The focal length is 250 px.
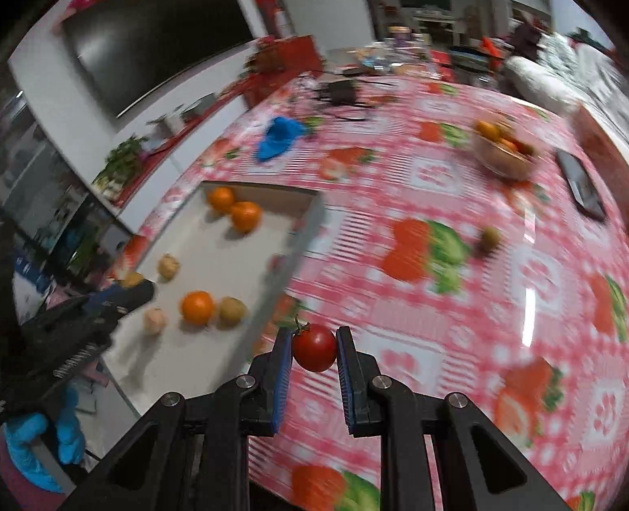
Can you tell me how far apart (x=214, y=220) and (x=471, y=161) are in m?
0.360

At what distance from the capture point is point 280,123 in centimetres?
39.5

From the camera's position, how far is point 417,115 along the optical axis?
0.368 meters

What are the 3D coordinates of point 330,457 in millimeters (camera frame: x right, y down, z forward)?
(12, 146, 138)

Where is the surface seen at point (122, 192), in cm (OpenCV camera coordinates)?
(-123.7, -42.6, 122.3)

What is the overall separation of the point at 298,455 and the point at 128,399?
19.7 cm

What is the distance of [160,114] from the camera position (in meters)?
1.420

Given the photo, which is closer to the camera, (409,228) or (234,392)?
(234,392)

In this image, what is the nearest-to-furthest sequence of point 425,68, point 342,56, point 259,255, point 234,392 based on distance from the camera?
point 234,392 → point 259,255 → point 425,68 → point 342,56

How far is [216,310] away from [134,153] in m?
1.639

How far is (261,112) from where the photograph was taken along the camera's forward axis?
1.545ft

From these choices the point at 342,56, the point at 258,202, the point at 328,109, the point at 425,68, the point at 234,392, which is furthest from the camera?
the point at 342,56

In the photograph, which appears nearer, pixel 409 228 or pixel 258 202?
pixel 409 228

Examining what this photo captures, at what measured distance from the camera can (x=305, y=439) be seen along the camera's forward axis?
0.492 feet

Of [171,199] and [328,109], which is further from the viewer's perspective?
[328,109]

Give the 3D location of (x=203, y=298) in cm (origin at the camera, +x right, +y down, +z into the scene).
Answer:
(-10.3, 3.9, 21.2)

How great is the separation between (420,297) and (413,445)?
166 millimetres

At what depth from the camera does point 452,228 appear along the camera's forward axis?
22.4 cm

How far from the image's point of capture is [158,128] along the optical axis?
4.749ft

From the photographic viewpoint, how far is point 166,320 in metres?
0.241

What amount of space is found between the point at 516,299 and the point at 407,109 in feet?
1.254

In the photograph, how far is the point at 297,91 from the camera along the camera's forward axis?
21.21 inches

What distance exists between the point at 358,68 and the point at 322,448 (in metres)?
1.096
